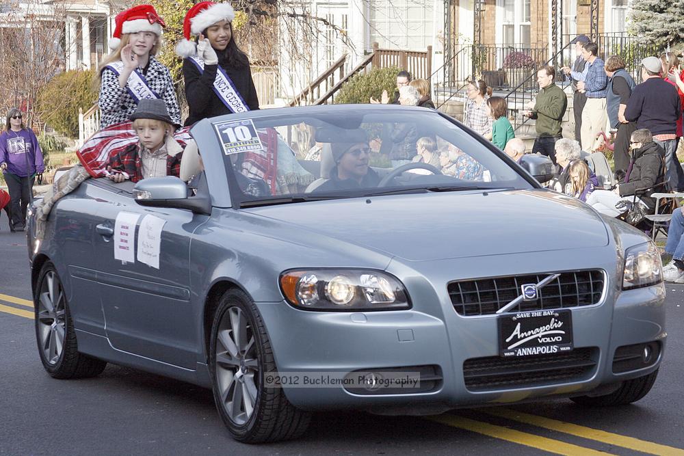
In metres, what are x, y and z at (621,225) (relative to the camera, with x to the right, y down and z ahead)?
(1.32, -0.01, 6.00)

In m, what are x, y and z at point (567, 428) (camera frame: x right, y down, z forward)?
(1.02, 0.91, 5.79)

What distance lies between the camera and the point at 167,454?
5613 millimetres

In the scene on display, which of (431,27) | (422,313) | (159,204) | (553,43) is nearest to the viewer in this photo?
(422,313)

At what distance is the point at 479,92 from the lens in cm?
1697

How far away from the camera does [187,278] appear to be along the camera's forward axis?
5984mm

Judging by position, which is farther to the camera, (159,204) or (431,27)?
(431,27)

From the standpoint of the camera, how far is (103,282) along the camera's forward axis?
689 cm

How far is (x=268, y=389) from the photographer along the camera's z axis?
5.38 m

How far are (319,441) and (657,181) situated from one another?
8.00 meters

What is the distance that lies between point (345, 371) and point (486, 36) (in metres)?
28.3

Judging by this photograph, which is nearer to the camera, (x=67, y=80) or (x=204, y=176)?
(x=204, y=176)

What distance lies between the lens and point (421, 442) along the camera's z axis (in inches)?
220

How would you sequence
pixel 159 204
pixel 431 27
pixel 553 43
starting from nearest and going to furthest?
pixel 159 204 < pixel 553 43 < pixel 431 27

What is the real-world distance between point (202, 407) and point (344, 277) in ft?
5.70

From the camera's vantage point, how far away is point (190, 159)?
681 centimetres

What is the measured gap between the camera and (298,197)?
6133mm

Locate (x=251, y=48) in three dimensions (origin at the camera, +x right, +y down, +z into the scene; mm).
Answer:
(-2121, -4209, 29797)

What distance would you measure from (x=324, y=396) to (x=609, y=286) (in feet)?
4.25

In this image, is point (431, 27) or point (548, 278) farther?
point (431, 27)

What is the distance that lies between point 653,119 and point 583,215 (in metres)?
9.45

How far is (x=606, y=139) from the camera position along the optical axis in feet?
56.7

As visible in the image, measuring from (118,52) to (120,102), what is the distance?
380mm
